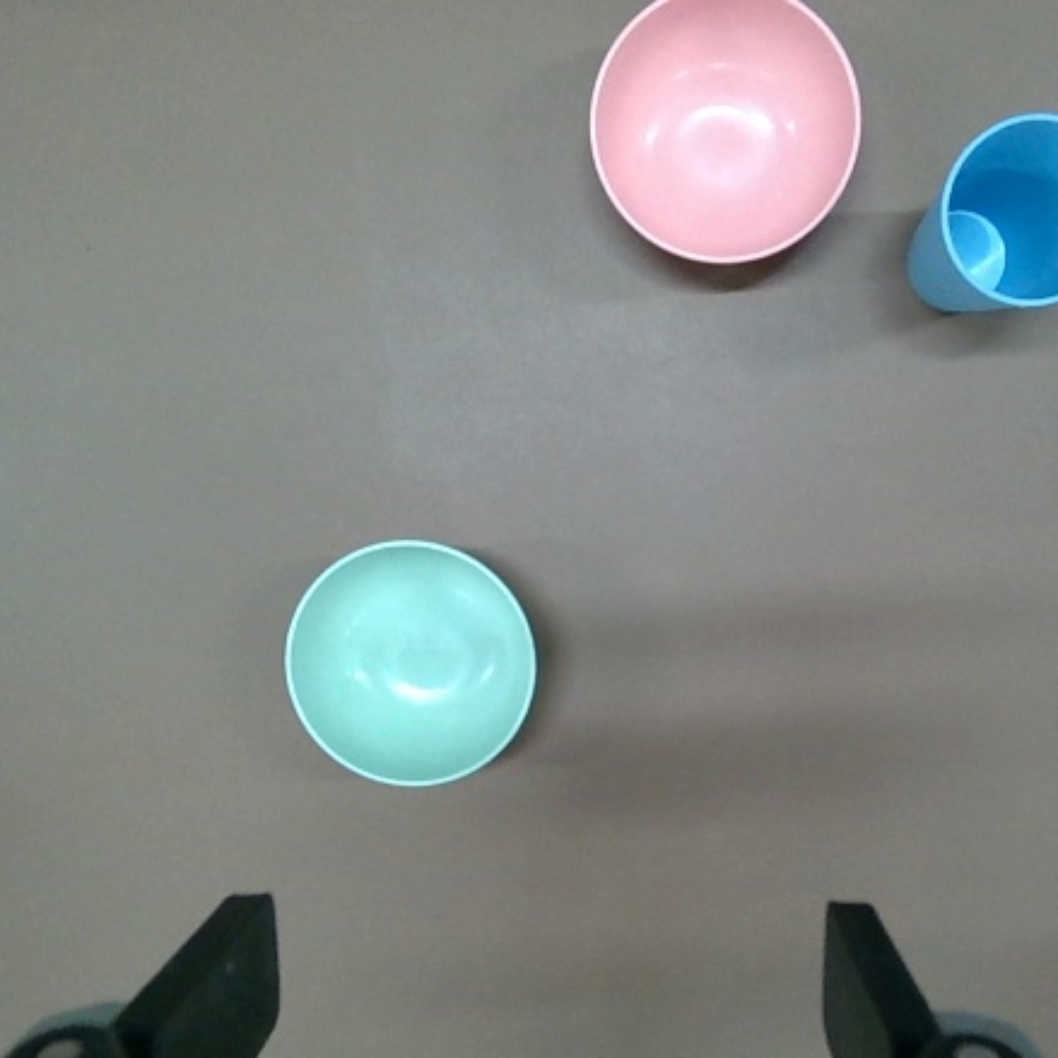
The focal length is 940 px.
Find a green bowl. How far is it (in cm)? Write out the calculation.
Position in the image: (408, 661)
Endpoints: (285, 662), (533, 662)
Apparent size = 533 - 285 = 248 px
Real size ~ 13.8 cm
Distance from the camera = focal length * real size / apparent size = 940 * 13.8 / 248 = 52.3 cm
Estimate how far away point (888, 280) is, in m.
0.523
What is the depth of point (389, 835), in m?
0.575
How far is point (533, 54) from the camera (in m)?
0.512
